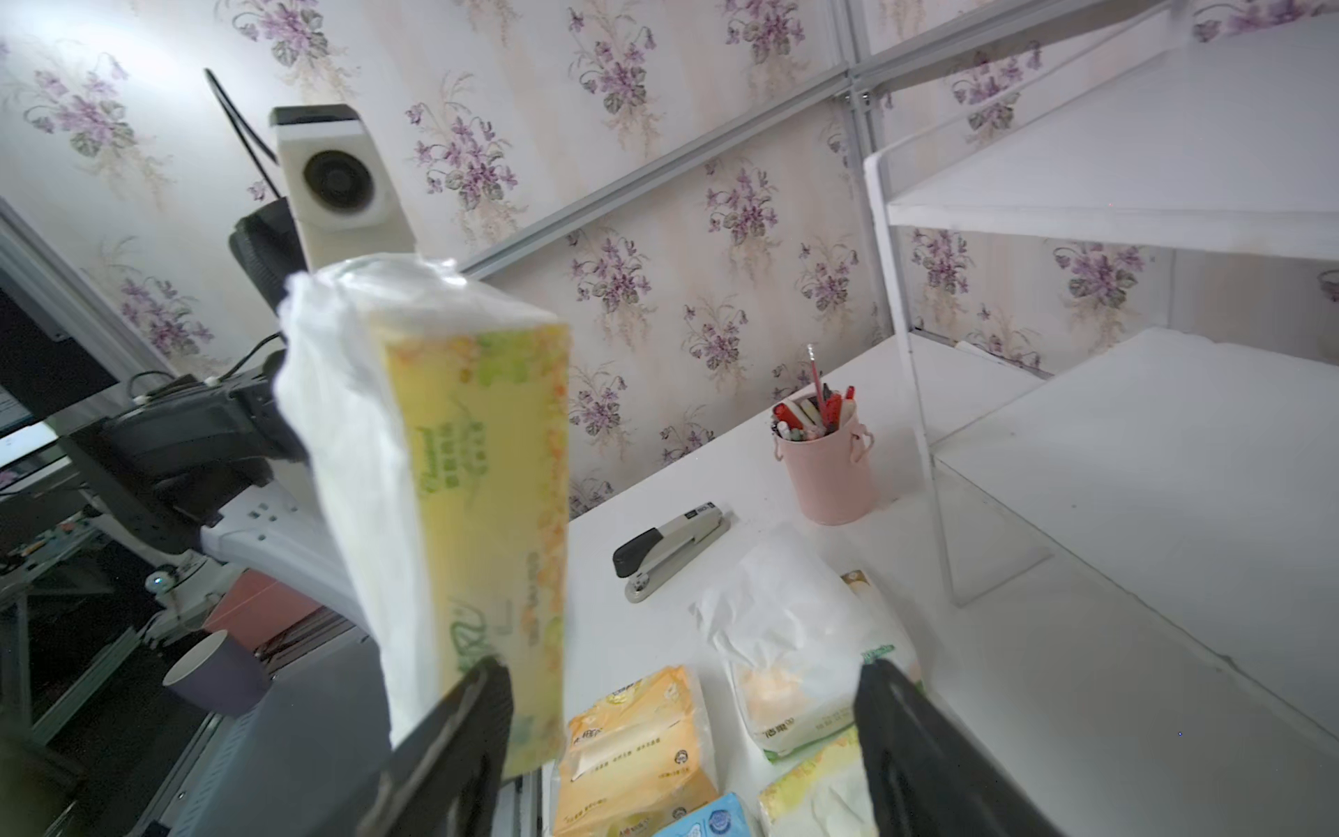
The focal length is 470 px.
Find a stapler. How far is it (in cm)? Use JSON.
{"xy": [657, 553], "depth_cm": 57.5}
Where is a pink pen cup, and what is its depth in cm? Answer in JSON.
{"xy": [825, 463], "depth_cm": 50.7}
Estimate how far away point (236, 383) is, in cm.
33.5
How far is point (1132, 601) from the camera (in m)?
0.224
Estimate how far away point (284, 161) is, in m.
0.177
